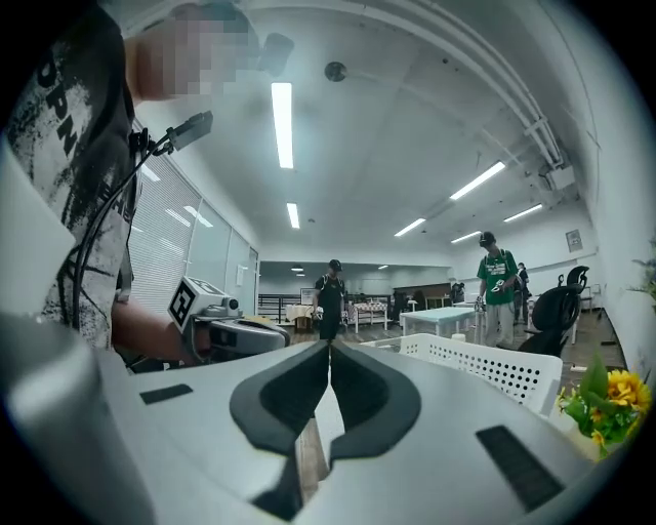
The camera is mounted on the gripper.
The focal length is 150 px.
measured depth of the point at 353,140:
2.4 meters
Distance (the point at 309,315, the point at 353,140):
4.0 meters
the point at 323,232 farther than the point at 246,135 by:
3.6 meters
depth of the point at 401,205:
4.3 meters
